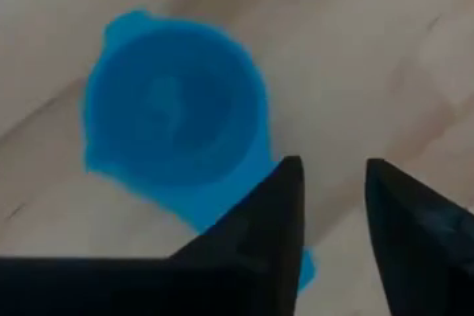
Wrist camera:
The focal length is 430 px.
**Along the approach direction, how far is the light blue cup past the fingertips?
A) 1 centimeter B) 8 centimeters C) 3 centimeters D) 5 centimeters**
B)

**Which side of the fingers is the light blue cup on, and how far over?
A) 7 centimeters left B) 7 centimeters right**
A)

